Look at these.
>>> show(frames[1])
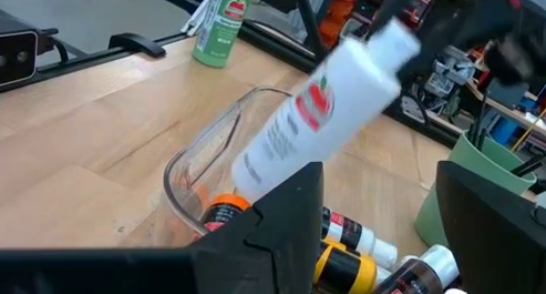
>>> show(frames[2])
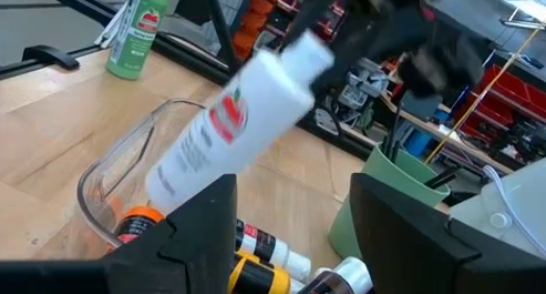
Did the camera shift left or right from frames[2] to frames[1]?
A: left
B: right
A
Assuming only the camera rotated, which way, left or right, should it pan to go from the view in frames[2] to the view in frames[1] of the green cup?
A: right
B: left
B
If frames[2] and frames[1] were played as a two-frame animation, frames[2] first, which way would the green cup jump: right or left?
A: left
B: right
B
